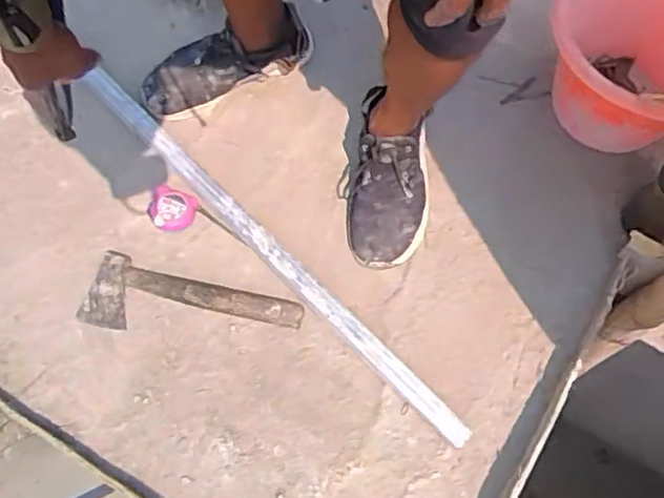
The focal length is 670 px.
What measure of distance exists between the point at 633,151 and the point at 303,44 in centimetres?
54.7

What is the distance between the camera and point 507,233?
1.061 meters

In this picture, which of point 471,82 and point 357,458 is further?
point 471,82

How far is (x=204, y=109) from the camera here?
3.624 ft

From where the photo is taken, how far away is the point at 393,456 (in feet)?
3.020

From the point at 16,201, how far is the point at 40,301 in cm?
18.7

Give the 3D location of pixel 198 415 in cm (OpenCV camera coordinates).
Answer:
(-18.8, 23.4, 94.3)

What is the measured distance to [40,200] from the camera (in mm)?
1063

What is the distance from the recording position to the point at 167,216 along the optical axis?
3.347ft

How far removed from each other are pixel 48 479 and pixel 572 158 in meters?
1.120

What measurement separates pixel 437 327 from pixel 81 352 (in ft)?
1.711

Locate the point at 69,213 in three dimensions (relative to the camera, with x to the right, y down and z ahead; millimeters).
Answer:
(-409, -55, 1049)

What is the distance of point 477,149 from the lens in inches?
43.05

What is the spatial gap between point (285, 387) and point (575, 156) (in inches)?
22.90

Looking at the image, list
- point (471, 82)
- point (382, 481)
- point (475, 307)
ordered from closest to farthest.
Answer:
point (382, 481) → point (475, 307) → point (471, 82)

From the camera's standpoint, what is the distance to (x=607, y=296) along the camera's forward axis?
3.170 ft

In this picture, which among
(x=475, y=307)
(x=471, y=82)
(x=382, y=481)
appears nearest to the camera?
(x=382, y=481)

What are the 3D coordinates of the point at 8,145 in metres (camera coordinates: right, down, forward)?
(-0.528, -0.169, 1.098)

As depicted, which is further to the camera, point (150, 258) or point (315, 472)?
point (150, 258)

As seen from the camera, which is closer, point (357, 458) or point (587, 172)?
point (357, 458)

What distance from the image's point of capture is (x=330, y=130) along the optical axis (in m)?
1.108

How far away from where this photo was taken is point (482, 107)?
1103 mm

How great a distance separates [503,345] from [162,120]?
0.633 meters
